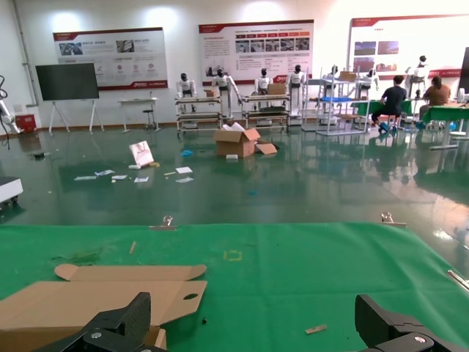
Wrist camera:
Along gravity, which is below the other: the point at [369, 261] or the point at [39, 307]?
the point at [369, 261]
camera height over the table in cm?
34.1 centimetres
